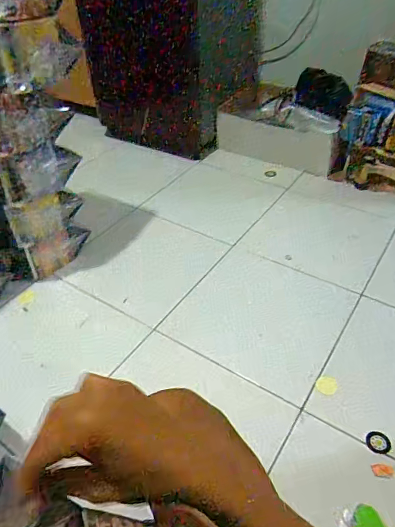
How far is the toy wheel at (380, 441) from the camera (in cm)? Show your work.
Edge pixels: (365, 443), (391, 443)
Real size ≈ 5.0 cm
Size in pixels = 391 − 365 = 26 px
Focal length ≈ 410 px
Depth = focal length × real size / size in pixels = 410 × 5.0 / 26 = 78.8 cm
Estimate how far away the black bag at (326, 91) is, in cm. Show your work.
Edge pixels: (297, 82), (350, 102)
Real size ≈ 22.7 cm
Size in pixels = √((350 − 297)² + (102 − 82)²) = 57 px
Depth = focal length × real size / size in pixels = 410 × 22.7 / 57 = 163.3 cm
